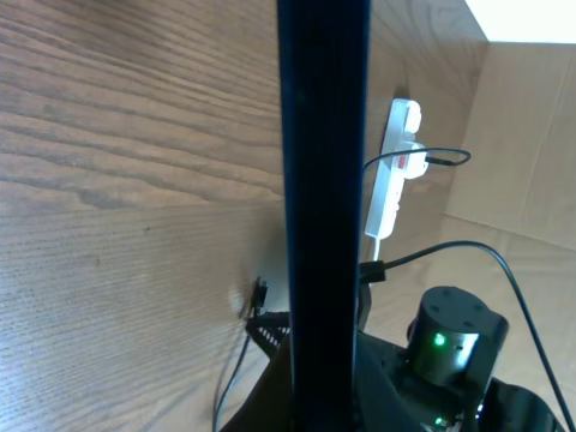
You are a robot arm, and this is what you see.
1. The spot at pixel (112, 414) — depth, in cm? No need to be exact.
Roughly 31 cm.
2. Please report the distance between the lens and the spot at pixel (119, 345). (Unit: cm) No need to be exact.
Roughly 30 cm.
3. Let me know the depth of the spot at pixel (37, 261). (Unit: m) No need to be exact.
Roughly 0.24 m.
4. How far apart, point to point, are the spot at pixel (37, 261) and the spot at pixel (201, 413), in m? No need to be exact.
Roughly 0.24 m.
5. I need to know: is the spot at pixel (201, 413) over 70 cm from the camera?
No.
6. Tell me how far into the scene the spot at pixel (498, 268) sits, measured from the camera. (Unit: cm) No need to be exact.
Roughly 88 cm.
